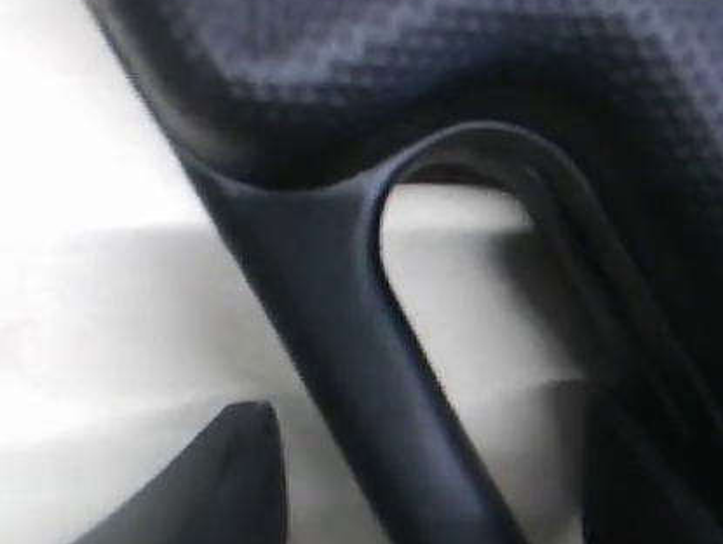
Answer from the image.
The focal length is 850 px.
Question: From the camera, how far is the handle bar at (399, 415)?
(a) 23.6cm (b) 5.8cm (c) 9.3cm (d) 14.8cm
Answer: (c)

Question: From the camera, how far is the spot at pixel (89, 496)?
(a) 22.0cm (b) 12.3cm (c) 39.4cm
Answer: (b)

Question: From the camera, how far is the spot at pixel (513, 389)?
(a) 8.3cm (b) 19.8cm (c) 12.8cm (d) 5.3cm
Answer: (c)

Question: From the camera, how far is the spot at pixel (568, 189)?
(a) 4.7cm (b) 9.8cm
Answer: (b)

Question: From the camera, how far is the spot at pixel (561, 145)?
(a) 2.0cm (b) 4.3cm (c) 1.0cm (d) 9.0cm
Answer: (d)

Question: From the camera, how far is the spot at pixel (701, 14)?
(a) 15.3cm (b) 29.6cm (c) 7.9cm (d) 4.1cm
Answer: (c)

